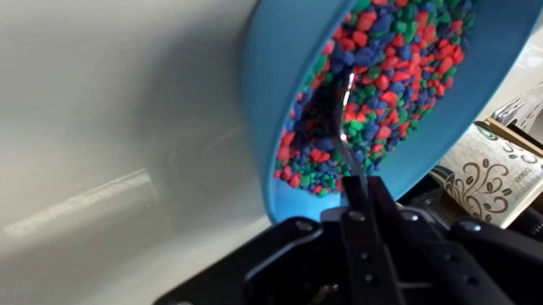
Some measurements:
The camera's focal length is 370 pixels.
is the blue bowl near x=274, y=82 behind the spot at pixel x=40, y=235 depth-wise no
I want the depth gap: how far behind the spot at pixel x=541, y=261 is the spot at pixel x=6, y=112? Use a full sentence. Depth-wise, the spot at pixel x=6, y=112 exceeds the spot at pixel x=541, y=261 by 3.5 cm.
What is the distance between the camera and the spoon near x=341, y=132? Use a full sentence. From the viewpoint of this photo, the spoon near x=341, y=132 is 17.6 cm away.
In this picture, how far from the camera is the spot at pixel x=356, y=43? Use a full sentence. The range from the camera to the spot at pixel x=356, y=43 is 16.0 cm.
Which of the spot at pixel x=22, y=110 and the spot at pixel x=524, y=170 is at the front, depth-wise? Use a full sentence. Of the spot at pixel x=22, y=110 and the spot at pixel x=524, y=170, nearest the camera position is the spot at pixel x=22, y=110.
